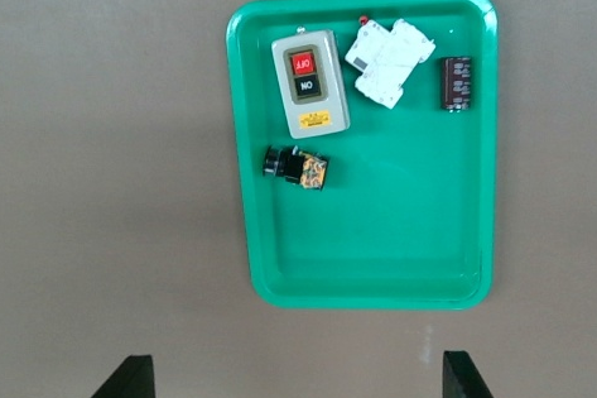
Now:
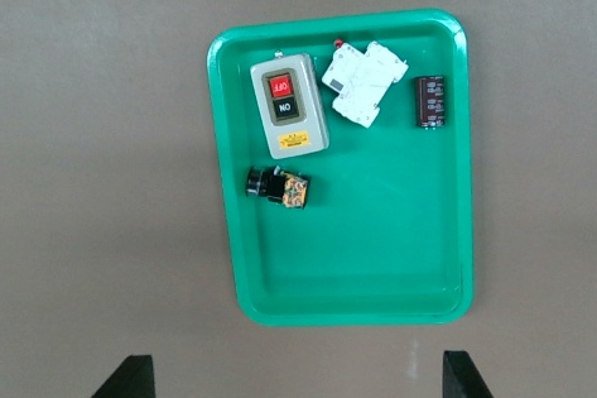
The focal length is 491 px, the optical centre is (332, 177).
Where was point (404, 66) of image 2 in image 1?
[431, 45]
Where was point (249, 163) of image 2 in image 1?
[267, 142]
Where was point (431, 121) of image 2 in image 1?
[456, 104]
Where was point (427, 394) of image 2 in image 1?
[439, 379]
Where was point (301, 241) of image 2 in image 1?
[317, 223]
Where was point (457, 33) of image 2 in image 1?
[488, 13]
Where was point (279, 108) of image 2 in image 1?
[301, 86]
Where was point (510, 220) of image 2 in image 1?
[532, 207]
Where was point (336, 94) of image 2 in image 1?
[359, 73]
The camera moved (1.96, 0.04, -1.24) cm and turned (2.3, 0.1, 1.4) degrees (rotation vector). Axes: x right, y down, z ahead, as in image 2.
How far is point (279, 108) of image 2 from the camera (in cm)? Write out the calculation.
Match in image 1: (301, 86)
Lens distortion: small
With the camera's turn undone = (301, 86) rotated by (-2.3, -0.1, -1.4) degrees = (298, 107)
Disparity in x = 298 − 279 = 19 px
Pixels from centre = 298 − 332 = -34 px
Depth = (focal length × move right − pixels from centre × move ahead) ÷ disparity = (491 × 1.96 − (-34) × (-1.24)) ÷ 19 = (962.36 − 42.16) ÷ 19 = 920.2 ÷ 19 = 48.4 cm
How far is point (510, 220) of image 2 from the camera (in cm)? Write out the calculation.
Match in image 1: (532, 207)
Lens distortion: small
With the camera's turn undone = (532, 207) rotated by (-2.3, -0.1, -1.4) degrees = (533, 222)
Disparity in x = 533 − 510 = 23 px
Pixels from centre = 533 − 332 = 201 px
Depth = (focal length × move right − pixels from centre × move ahead) ÷ disparity = (491 × 1.96 − 201 × (-1.24)) ÷ 23 = (962.36 − (-249.24)) ÷ 23 = 1211.6 ÷ 23 = 52.7 cm
